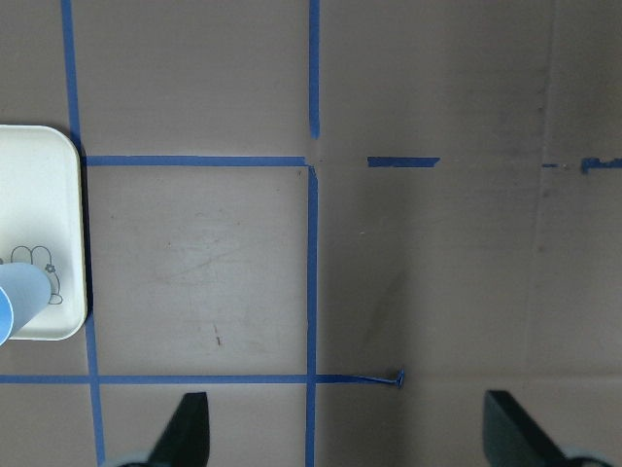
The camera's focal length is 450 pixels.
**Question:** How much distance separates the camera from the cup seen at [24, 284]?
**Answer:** 43.3 cm

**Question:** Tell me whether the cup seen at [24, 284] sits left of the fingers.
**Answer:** yep

